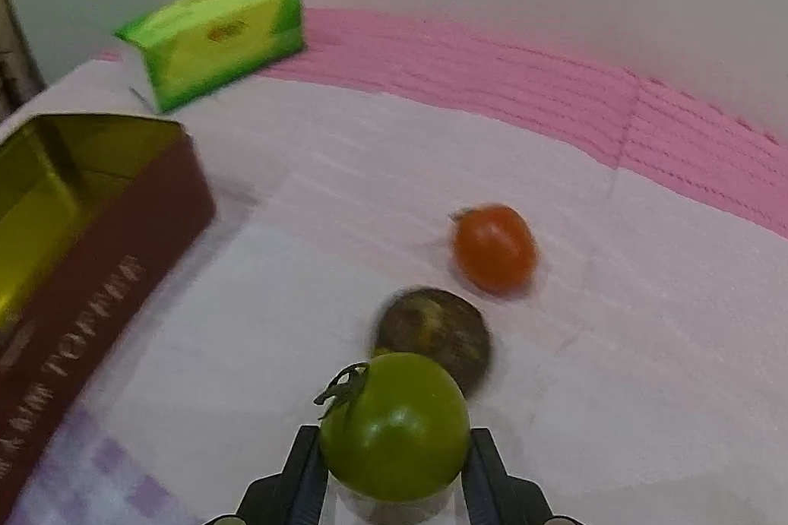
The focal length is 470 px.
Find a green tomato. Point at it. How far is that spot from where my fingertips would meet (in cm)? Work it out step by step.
Where the fingertips would meet: at (396, 448), depth: about 12.9 cm
Green tomato: at (396, 426), depth: about 9.9 cm
Forward = object depth - fingertip depth = 9.9 - 12.9 = -3.0 cm
Right of the fingertips: about 0.0 cm
Down from the fingertips: about -1.3 cm
Straight-line distance = sqrt(forward^2 + right^2 + down^2) = sqrt((-3.0)^2 + 0.0^2 + (-1.3)^2) = 3.3 cm
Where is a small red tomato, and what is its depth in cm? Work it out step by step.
Pixel: (493, 241)
Edge pixels: (485, 206), (503, 294)
Span in the image = sqrt((503 - 485)^2 + (294 - 206)^2) = 90 px
Actual span: about 3.4 cm
Depth = focal length * actual span / span in the image = 470 * 3.4 / 90 = 17.8 cm
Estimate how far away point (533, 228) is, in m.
0.205
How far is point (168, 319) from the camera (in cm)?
18.2
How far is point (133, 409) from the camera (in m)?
0.158
